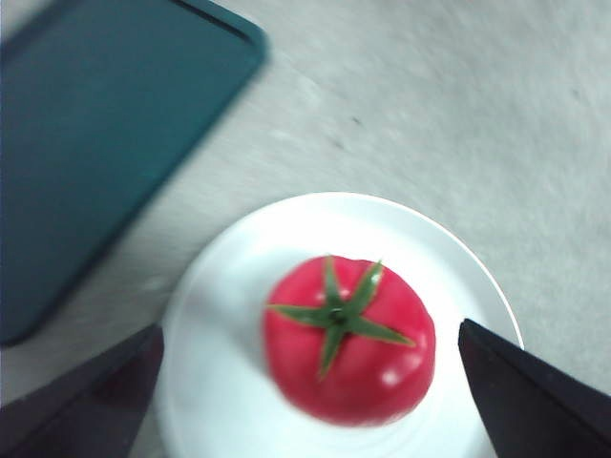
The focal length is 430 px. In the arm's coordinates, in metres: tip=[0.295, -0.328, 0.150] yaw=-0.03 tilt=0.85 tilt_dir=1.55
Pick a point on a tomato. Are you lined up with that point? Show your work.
Tomato: at (347, 340)
Where the gripper would land if it went straight down: (316, 371)
Error right in the image ~ 0.013 m
Error up in the image ~ 0.011 m
Image right, in the arm's axes = (cos(yaw), sin(yaw)) = (cos(-0.03), sin(-0.03)) = (1.000, -0.030)
Image up, in the arm's axes = (-sin(yaw), cos(yaw)) = (0.030, 1.000)
Move = error right * image right + error up * image up = 0.013 * (1.000, -0.030) + 0.011 * (0.030, 1.000) = (0.013, 0.011) m
Target = tip + move = (0.295, -0.328) + (0.013, 0.011) = (0.308, -0.317) m
Distance to move = sqrt(0.013**2 + 0.011**2) = 0.017 m
Lined up (within 0.02 m)? 0.017 < 0.02, so yes
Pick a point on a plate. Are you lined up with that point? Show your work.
Plate: at (229, 278)
Where the gripper would land if it went straight down: (316, 371)
Error right in the image ~ -0.050 m
Error up in the image ~ 0.062 m
Image right, in the arm's axes = (cos(yaw), sin(yaw)) = (cos(-0.03), sin(-0.03)) = (1.000, -0.030)
Image up, in the arm's axes = (-sin(yaw), cos(yaw)) = (0.030, 1.000)
Move = error right * image right + error up * image up = -0.050 * (1.000, -0.030) + 0.062 * (0.030, 1.000) = (-0.048, 0.064) m
Target = tip + move = (0.295, -0.328) + (-0.048, 0.064) = (0.247, -0.264) m
Distance to move = sqrt((-0.048)**2 + 0.064**2) = 0.080 m
Lined up (within 0.02 m)? 0.080 >= 0.02, so no
